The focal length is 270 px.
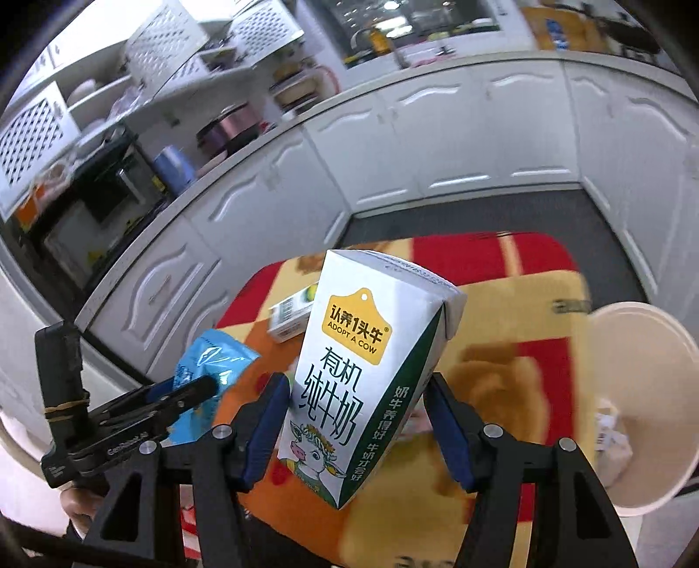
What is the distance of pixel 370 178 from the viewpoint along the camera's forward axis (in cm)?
139.1

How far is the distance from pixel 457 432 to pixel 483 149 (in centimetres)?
140.0

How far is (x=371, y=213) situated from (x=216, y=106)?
1227mm

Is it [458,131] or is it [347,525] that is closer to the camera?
[347,525]

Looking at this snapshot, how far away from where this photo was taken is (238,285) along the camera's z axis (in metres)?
0.91

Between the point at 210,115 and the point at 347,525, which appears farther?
the point at 210,115

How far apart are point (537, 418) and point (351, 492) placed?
16.0 centimetres

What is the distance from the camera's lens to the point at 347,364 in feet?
0.31

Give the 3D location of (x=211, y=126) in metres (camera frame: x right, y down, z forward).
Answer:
(-0.658, -0.864, 0.919)

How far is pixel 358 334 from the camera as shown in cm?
9.2

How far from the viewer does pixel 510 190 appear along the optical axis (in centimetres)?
114.4

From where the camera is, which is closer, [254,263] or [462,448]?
[462,448]

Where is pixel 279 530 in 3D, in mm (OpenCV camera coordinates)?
(-68, 207, 185)

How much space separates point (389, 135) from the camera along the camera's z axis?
3.741 ft

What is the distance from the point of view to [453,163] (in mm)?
1157

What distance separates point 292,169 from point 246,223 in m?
0.43

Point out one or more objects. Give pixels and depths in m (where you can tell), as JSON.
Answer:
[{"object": "milk carton", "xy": [365, 376], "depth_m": 0.091}, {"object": "bin", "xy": [655, 441]}]

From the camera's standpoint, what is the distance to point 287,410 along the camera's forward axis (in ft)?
0.38
